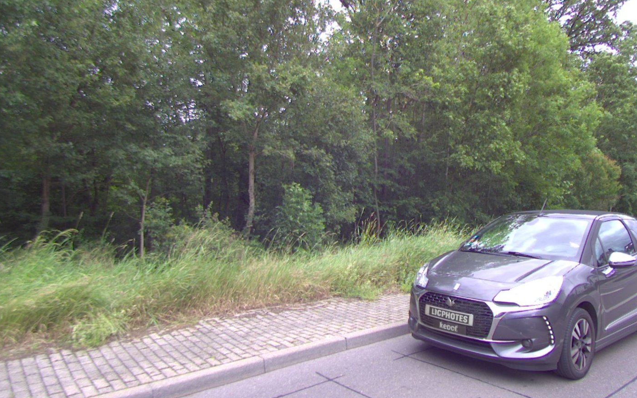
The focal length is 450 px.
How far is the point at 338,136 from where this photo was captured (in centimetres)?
1217

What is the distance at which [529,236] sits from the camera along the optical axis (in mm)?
6253

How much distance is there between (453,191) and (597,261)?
58.2ft

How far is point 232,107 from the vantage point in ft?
33.2

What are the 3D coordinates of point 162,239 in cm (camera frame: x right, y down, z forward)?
(-325, 82, 966)

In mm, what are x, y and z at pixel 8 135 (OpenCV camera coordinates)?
(-5531, -1100, 8346)

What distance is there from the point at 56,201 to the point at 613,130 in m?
30.5

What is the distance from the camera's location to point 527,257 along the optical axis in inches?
168

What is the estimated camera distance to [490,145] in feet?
55.1

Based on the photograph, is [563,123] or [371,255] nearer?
[371,255]

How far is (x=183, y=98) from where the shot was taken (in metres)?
13.3

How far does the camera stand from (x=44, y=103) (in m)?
9.44

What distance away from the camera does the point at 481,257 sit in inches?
179

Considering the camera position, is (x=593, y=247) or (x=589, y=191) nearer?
(x=593, y=247)

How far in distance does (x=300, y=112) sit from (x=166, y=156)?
12.5ft

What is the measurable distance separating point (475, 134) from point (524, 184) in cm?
549

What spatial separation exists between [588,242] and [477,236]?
1.24 metres

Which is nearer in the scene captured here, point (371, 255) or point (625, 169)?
point (371, 255)

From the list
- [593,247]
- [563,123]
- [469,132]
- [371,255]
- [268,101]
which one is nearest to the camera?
[593,247]

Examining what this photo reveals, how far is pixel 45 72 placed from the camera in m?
7.35

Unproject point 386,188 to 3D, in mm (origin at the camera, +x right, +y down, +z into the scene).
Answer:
(2837, -415, 18635)

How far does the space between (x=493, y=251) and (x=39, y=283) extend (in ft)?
15.8

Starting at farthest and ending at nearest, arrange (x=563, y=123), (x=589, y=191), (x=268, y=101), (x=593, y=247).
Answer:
(x=589, y=191)
(x=563, y=123)
(x=268, y=101)
(x=593, y=247)
